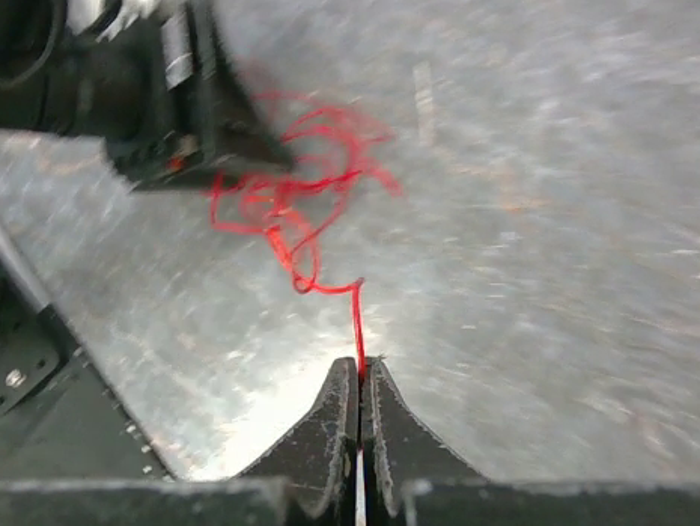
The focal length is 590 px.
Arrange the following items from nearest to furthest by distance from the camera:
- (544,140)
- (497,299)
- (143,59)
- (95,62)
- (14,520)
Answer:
1. (14,520)
2. (95,62)
3. (143,59)
4. (497,299)
5. (544,140)

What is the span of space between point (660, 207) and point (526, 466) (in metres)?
0.191

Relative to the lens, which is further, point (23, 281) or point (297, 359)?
point (23, 281)

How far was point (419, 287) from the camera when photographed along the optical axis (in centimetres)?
40.2

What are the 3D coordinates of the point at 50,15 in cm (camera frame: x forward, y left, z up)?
(27.5, 13.5, 11.1)

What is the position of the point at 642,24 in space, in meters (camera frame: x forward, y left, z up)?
(0.425, -0.210, 0.171)

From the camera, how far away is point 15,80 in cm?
28.9

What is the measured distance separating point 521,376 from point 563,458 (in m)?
0.056

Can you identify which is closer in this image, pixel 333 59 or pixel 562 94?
pixel 562 94

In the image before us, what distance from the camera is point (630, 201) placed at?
389 millimetres

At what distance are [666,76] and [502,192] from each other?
0.461 ft

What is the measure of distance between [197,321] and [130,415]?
82 mm

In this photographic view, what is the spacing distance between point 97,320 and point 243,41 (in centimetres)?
25.2

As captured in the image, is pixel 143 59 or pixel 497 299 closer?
pixel 143 59

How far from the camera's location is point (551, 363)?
0.368m

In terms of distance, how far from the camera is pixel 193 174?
1.347 feet

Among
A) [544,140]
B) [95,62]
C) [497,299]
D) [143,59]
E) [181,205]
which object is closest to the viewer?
[95,62]

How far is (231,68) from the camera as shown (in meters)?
0.368

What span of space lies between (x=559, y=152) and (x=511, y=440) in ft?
0.653

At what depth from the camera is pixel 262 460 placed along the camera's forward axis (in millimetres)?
85

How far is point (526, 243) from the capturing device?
395 mm

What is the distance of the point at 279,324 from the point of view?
1.364 feet

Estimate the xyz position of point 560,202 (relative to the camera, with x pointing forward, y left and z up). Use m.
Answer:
(0.399, -0.144, 0.041)
